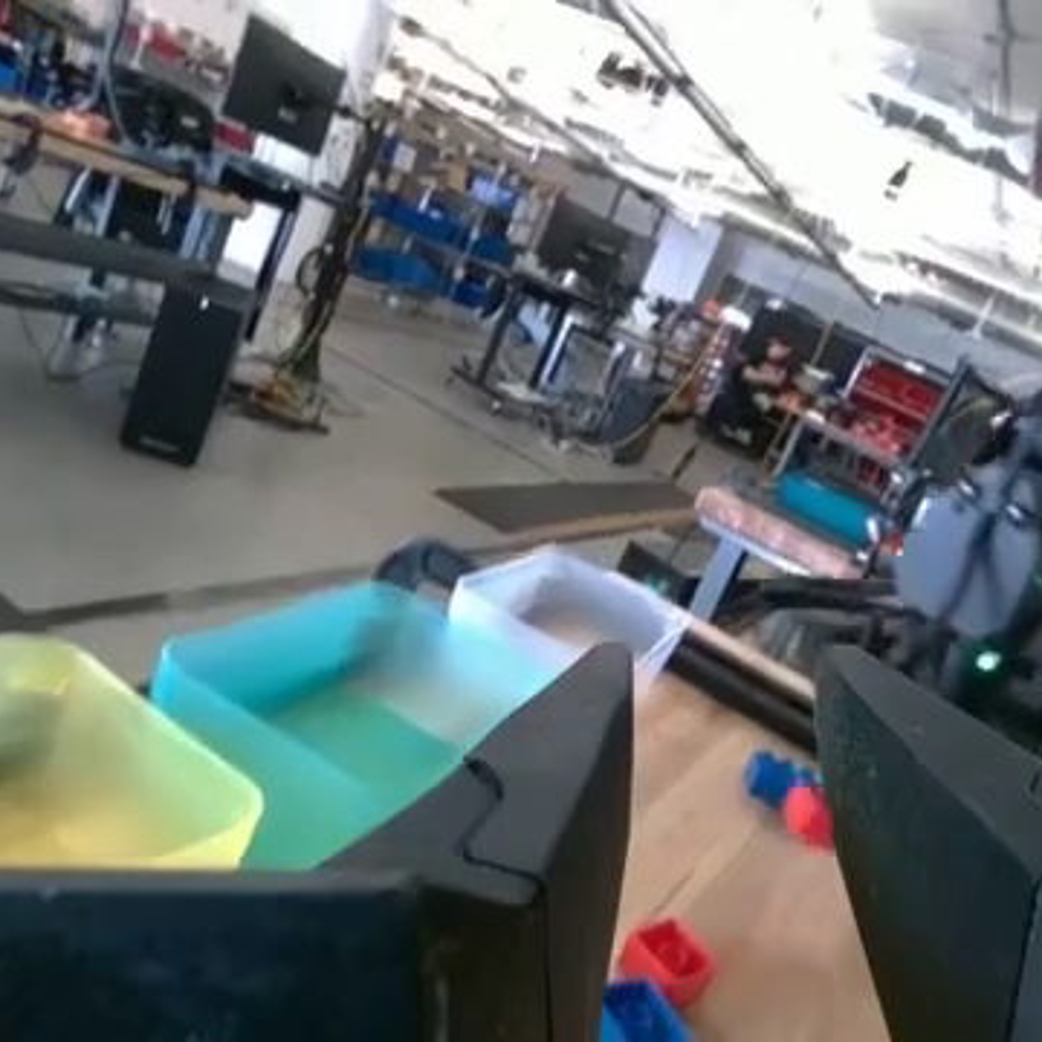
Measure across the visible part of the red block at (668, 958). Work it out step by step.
Actual size ≈ 3.8 cm
Edges: (632, 935), (708, 983)
Apparent size = sqrt((708 - 632)^2 + (983 - 935)^2) = 90 px
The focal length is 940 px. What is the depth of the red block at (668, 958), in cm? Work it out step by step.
Depth = focal length * actual size / apparent size = 940 * 3.8 / 90 = 39.7 cm
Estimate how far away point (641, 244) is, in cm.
554.7
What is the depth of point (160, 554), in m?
2.588
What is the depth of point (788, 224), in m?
5.469
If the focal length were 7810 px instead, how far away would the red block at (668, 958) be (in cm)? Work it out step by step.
Depth = focal length * actual size / apparent size = 7810 * 3.8 / 90 = 329.8 cm
